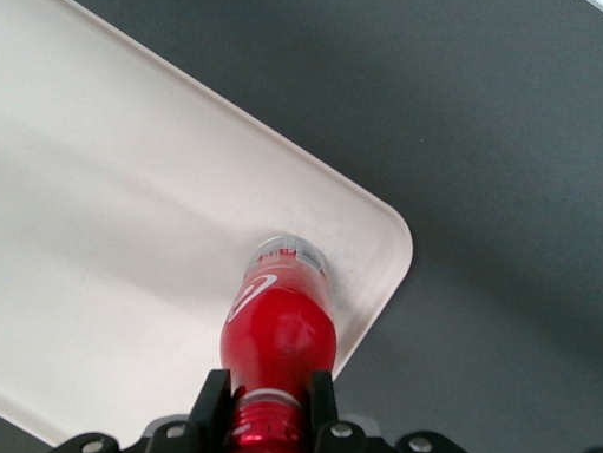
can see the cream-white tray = yes
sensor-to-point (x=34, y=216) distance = 30.6 cm
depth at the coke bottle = 16.4 cm
